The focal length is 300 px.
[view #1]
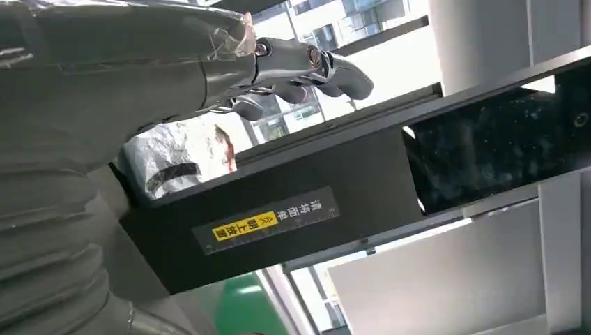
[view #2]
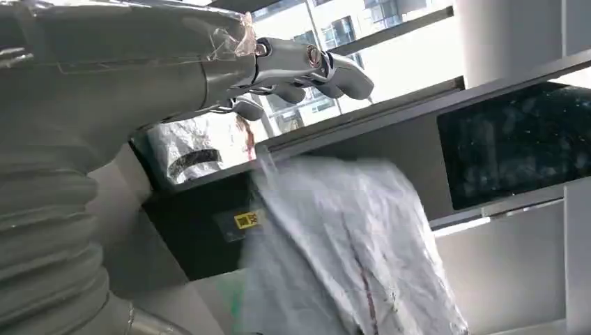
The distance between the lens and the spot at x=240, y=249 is 47.7 cm.
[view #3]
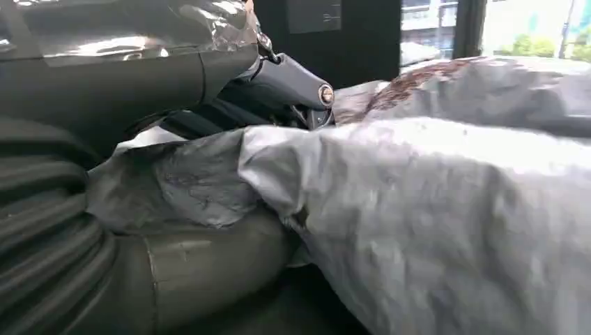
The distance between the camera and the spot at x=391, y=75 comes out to 32.0 cm.
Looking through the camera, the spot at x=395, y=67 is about 31.6 cm away.
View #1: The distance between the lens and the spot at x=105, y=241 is 43.2 cm.
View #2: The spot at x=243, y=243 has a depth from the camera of 47.2 cm.
